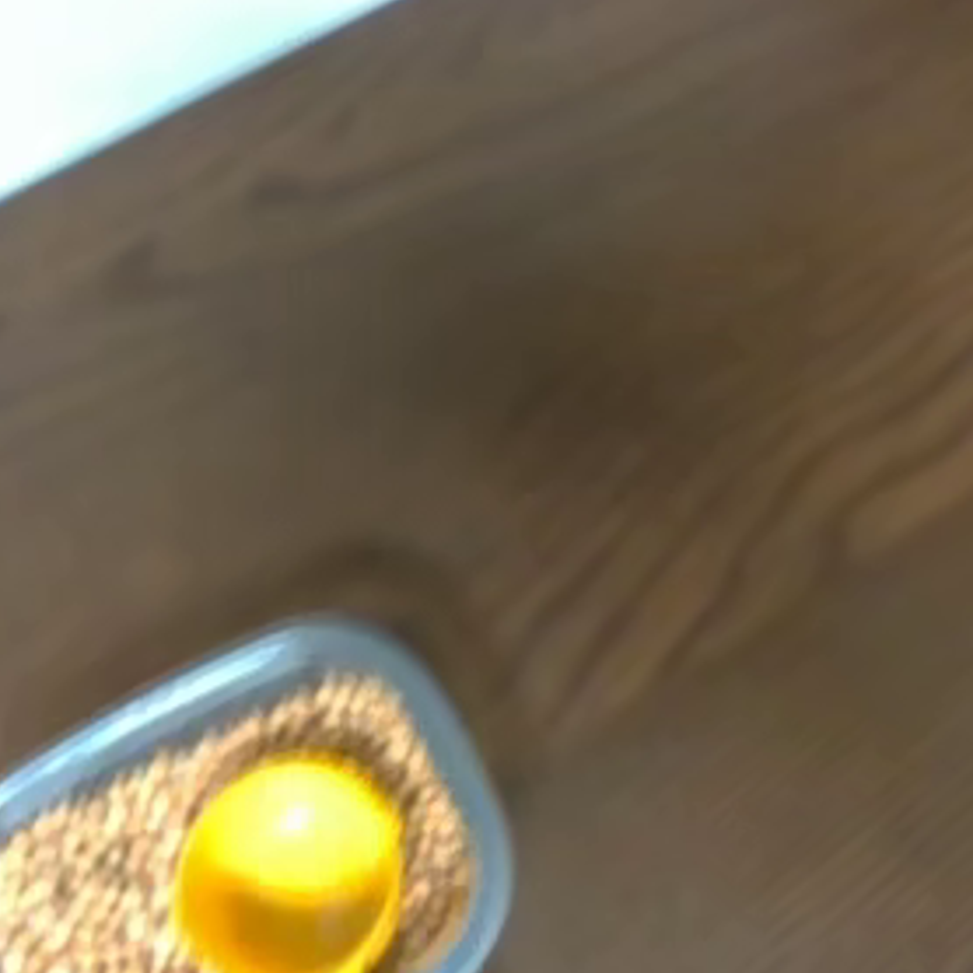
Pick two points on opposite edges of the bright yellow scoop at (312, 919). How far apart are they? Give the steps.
Actual span ≈ 6.3 cm
Opposite edges: (175, 915), (392, 922)
Span in the image = sqrt((392 - 175)^2 + (922 - 915)^2) = 217 px
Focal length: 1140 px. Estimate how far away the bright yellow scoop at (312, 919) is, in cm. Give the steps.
Distance = focal length * actual span / span in the image = 1140 * 6.3 / 217 = 33.1 cm
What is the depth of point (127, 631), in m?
0.435
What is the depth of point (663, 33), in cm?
54.3
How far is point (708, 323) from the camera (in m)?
0.468
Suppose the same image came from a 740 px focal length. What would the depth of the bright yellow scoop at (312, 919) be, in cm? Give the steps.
Distance = focal length * actual span / span in the image = 740 * 6.3 / 217 = 21.5 cm
